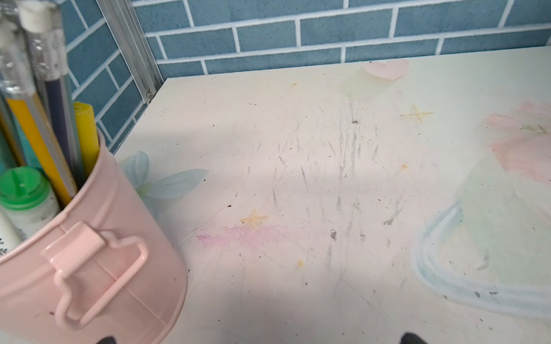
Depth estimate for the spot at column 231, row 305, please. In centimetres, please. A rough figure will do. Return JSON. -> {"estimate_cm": 19}
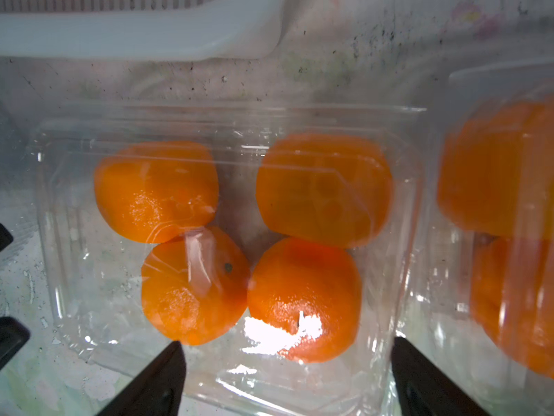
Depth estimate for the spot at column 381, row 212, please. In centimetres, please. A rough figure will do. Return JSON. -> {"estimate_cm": 12}
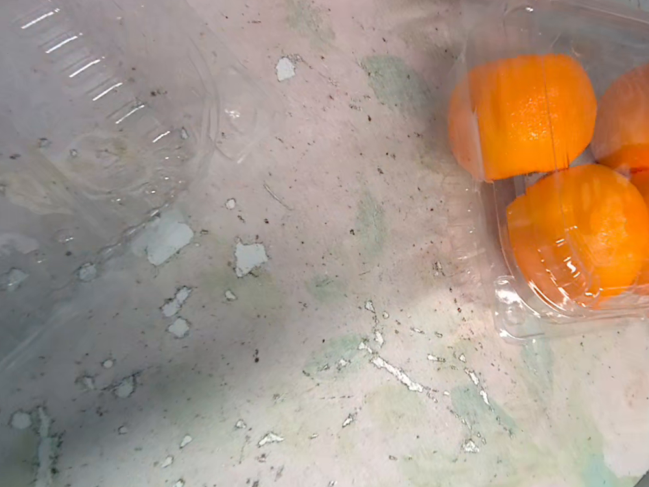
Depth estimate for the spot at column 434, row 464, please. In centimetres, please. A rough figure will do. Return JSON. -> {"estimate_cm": 22}
